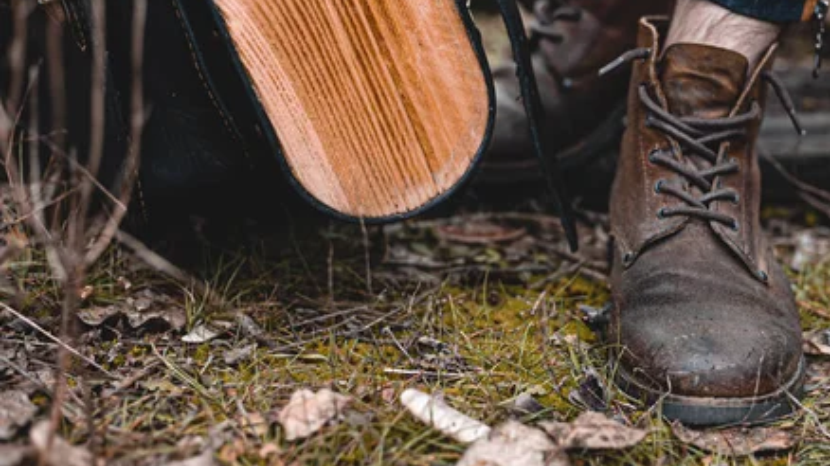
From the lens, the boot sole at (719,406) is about 884 millimeters away.
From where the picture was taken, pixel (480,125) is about 955 millimeters away.
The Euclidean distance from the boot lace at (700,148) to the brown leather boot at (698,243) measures 59 millimeters.
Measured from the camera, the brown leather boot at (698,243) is 954 millimeters away.
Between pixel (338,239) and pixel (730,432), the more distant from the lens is pixel (338,239).
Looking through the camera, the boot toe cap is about 901 millimeters away.
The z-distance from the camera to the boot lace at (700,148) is 965 millimeters.
